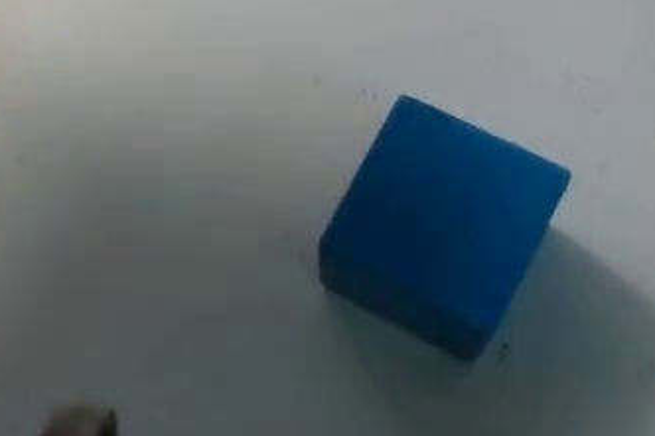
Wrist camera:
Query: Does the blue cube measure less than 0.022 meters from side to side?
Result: no
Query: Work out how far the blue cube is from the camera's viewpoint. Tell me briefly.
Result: The blue cube is at a depth of 0.317 meters.
